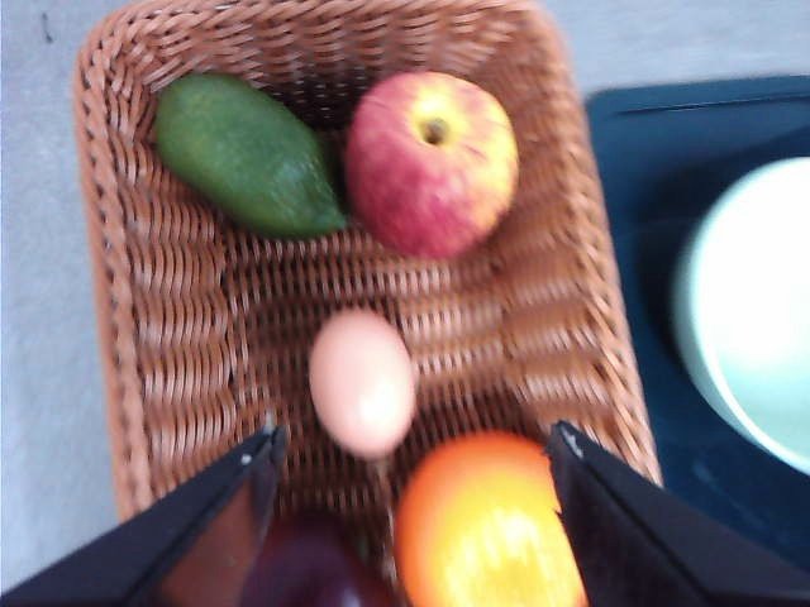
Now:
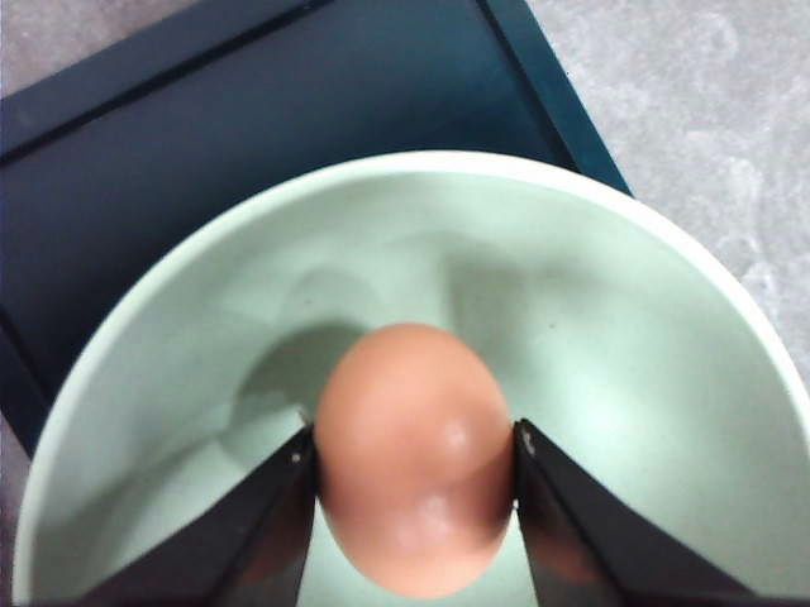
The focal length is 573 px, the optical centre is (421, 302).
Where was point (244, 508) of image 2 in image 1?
on the gripper
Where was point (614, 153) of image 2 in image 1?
out of view
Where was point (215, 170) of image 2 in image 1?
[714, 156]
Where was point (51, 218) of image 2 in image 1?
[643, 149]
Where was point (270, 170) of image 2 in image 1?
[736, 165]
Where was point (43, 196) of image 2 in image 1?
[643, 139]
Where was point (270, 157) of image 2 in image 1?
[737, 160]
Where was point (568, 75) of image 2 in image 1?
out of view
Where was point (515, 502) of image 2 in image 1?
on the gripper
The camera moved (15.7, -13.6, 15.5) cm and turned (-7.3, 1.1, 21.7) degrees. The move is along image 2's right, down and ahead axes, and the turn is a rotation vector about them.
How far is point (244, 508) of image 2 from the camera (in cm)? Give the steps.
Match in image 1: it moves with the camera, so can't triangulate
Depth by eye ≈ 8.9 cm
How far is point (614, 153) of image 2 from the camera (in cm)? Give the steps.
Match in image 1: out of view, so can't triangulate
Depth by eye ≈ 16.2 cm
